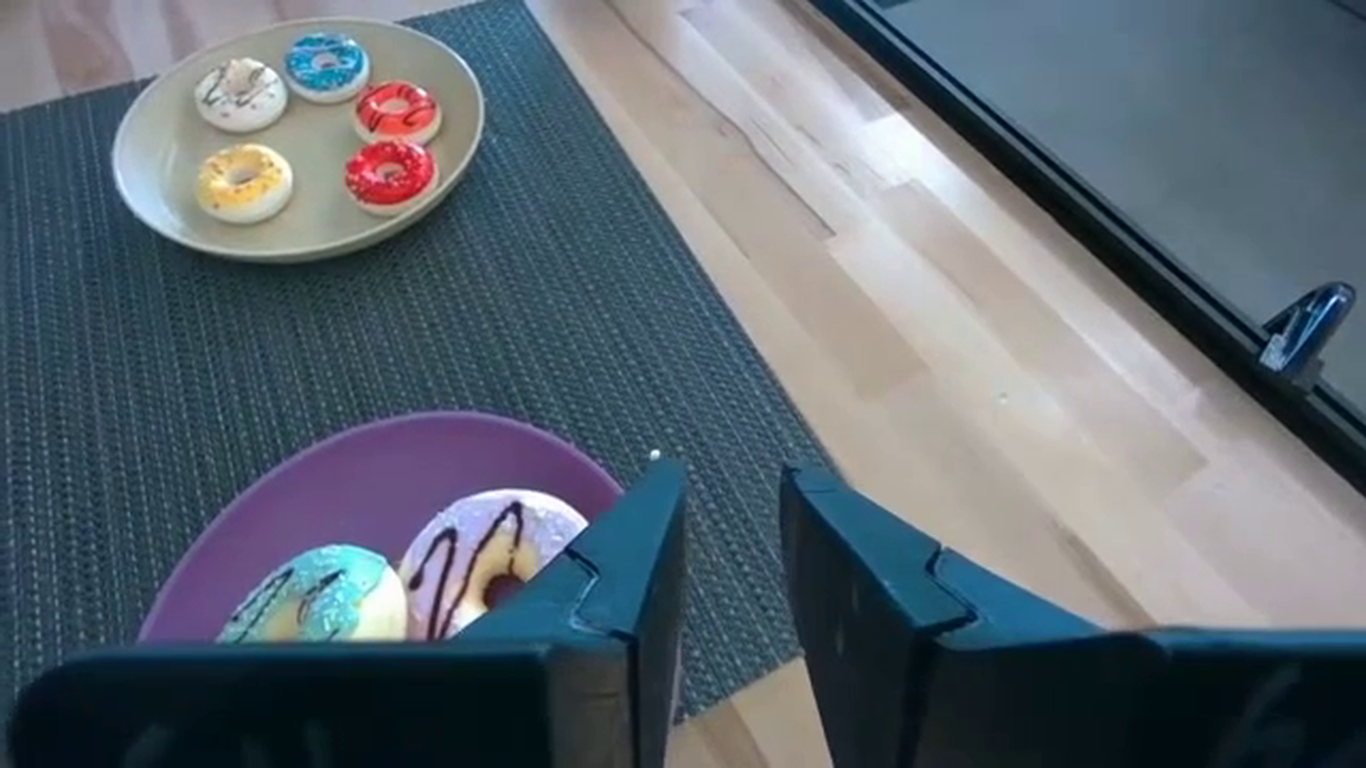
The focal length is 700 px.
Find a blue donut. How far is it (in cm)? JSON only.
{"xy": [325, 60], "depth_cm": 42.7}
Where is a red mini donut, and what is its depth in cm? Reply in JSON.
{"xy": [391, 169], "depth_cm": 38.6}
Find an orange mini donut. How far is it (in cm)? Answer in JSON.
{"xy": [395, 107], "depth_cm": 40.8}
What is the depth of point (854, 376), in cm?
35.6
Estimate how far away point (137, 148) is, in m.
0.382
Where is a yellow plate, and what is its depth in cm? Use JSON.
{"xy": [167, 139], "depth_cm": 39.5}
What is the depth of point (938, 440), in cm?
34.0
